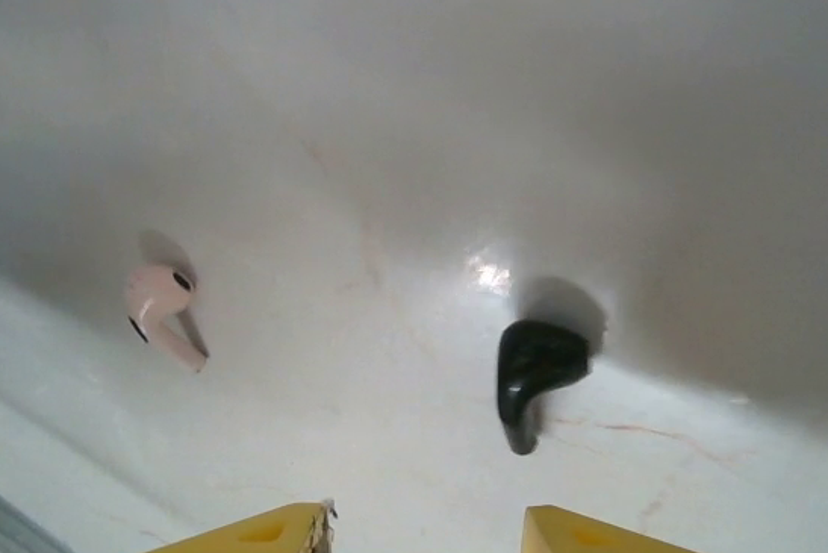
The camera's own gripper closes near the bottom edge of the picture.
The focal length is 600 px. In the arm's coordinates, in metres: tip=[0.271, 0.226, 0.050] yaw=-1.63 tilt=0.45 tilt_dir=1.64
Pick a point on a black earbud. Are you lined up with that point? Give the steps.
Black earbud: at (538, 379)
Going straight down, the gripper lands at: (491, 421)
Gap right in the image ≈ 0.008 m
Gap up in the image ≈ 0.014 m
Image right, in the arm's axes = (cos(yaw), sin(yaw)) = (cos(-1.63), sin(-1.63)) = (-0.059, -0.998)
Image up, in the arm's axes = (-sin(yaw), cos(yaw)) = (0.998, -0.059)
Move = gap right · image right + gap up · image up = 0.008 · (-0.059, -0.998) + 0.014 · (0.998, -0.059) = (0.013, -0.009) m
Goal = tip + move = (0.271, 0.226) + (0.013, -0.009) = (0.284, 0.217) m
Length of the move = √(0.013² + (-0.009)²) = 0.016 m
Lined up (within 0.02 m)? 0.016 < 0.02, so yes
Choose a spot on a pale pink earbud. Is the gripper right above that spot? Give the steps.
Pale pink earbud: at (156, 291)
Going straight down, the gripper lands at: (491, 421)
Gap right in the image ≈ -0.088 m
Gap up in the image ≈ 0.009 m
Image right, in the arm's axes = (cos(yaw), sin(yaw)) = (cos(-1.63), sin(-1.63)) = (-0.059, -0.998)
Image up, in the arm's axes = (-sin(yaw), cos(yaw)) = (0.998, -0.059)
Move = gap right · image right + gap up · image up = -0.088 · (-0.059, -0.998) + 0.009 · (0.998, -0.059) = (0.014, 0.087) m
Goal = tip + move = (0.271, 0.226) + (0.014, 0.087) = (0.285, 0.313) m
Length of the move = √(0.014² + 0.087²) = 0.088 m
Lined up (within 0.02 m)? 0.088 ≥ 0.02, so no
